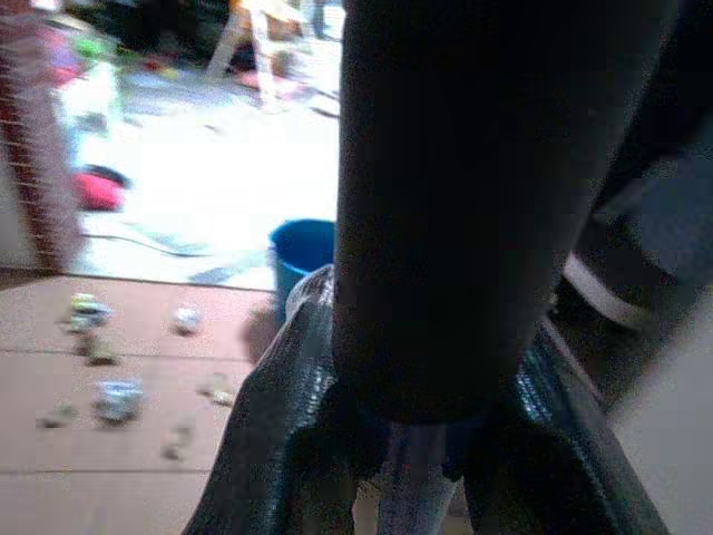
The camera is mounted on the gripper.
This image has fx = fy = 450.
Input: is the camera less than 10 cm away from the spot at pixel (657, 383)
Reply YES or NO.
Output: NO
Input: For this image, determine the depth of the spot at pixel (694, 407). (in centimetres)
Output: 34.0 cm
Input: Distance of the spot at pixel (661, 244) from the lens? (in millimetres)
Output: 918 mm
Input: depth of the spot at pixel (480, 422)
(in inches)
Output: 2.5 in
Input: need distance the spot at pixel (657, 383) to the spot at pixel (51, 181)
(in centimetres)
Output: 125.0 cm
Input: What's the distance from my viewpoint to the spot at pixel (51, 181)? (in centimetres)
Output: 109.1 cm
